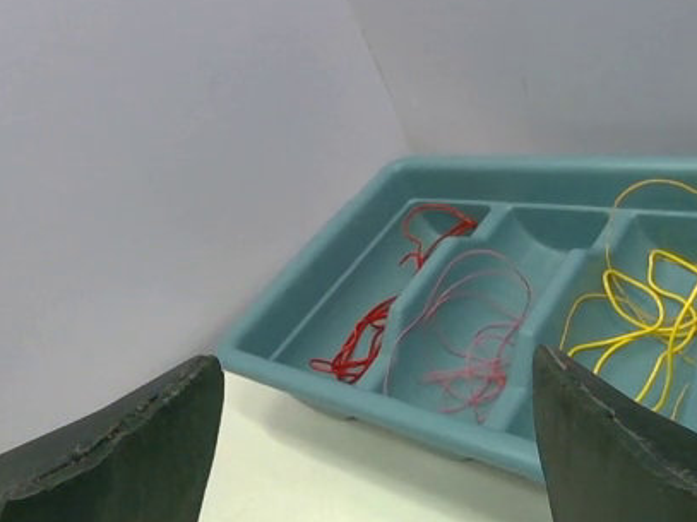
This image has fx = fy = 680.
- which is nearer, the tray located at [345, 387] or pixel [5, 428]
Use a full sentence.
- Measured from the camera, the closer of the tray located at [345, 387] and pixel [5, 428] is the tray located at [345, 387].
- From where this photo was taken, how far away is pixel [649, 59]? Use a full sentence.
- The camera sees pixel [649, 59] at a depth of 52.6 cm.
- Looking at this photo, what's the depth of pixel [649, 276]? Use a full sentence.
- In this image, the depth of pixel [649, 276] is roughly 52.6 cm.
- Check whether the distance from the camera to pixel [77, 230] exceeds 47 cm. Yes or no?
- Yes
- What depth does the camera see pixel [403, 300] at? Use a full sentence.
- The camera sees pixel [403, 300] at a depth of 54.8 cm.
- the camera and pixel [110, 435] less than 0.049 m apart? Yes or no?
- No
